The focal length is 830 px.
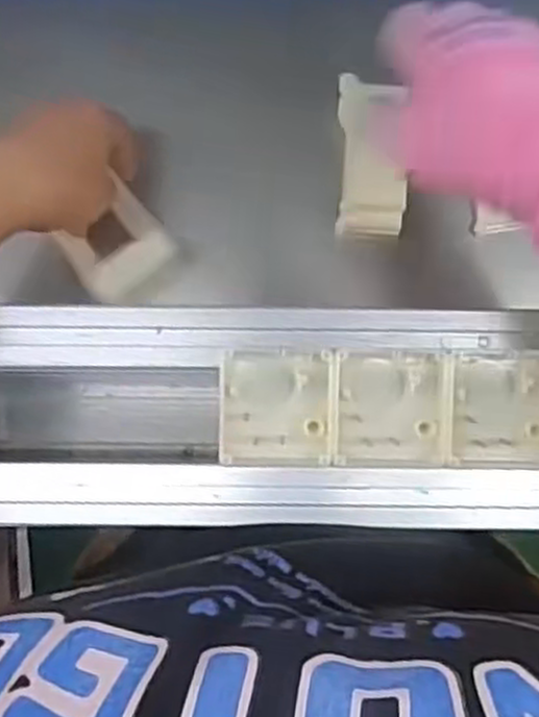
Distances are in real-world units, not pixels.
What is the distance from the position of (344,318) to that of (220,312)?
5.9 cm

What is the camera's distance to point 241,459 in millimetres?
366

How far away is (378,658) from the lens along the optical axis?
237 mm

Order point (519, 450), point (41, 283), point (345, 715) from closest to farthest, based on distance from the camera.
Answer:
point (345, 715) < point (519, 450) < point (41, 283)

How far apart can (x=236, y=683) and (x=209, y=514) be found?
169mm

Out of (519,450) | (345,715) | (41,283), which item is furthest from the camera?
(41,283)

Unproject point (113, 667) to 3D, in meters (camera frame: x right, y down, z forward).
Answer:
(-0.045, 0.088, 0.232)

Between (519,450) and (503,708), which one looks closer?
(503,708)

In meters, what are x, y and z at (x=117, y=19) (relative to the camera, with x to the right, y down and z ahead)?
(-0.114, -0.254, 0.638)

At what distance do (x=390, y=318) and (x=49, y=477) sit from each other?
17.4cm

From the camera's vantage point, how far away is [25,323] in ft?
1.246

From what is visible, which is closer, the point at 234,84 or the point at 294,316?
the point at 294,316

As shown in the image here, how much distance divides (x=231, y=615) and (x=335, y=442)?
124mm

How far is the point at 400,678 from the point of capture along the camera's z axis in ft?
0.753

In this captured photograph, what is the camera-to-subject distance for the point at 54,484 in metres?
0.379

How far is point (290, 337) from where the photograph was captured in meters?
0.392

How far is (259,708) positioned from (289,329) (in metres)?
0.202

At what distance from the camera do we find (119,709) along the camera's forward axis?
21.8cm

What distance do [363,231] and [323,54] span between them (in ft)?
0.800

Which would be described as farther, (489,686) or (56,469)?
(56,469)

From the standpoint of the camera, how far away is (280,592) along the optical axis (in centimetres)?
28.8

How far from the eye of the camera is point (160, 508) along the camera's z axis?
394 mm

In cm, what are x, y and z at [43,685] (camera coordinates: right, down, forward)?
(-6.2, 8.9, 22.2)
